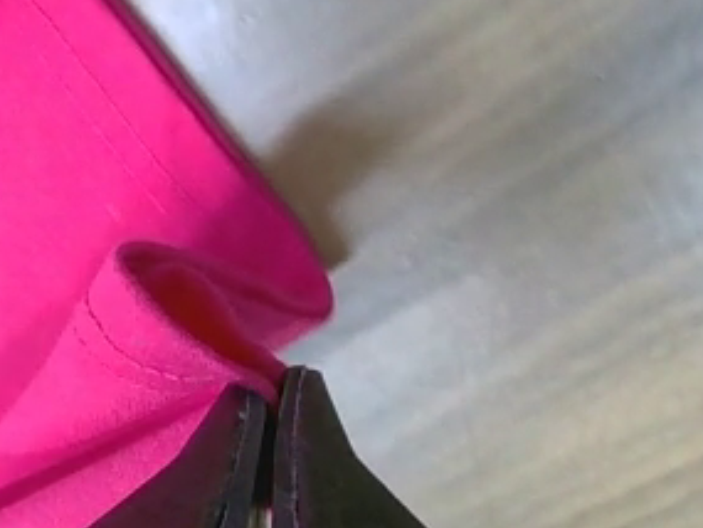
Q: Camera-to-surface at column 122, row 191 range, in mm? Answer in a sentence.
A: It's about 206 millimeters away.
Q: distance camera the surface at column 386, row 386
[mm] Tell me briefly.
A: Depth: 215 millimeters.
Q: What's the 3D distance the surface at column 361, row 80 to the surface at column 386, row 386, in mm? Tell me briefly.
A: Around 67 millimeters, point to point.
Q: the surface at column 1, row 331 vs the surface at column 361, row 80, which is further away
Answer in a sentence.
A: That would be the surface at column 1, row 331.
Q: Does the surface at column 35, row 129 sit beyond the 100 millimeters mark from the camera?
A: Yes
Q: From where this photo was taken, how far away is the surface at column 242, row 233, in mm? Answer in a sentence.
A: The camera is 204 millimeters from the surface at column 242, row 233.
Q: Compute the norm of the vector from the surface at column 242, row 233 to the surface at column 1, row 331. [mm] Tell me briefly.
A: Somewhere around 65 millimeters.
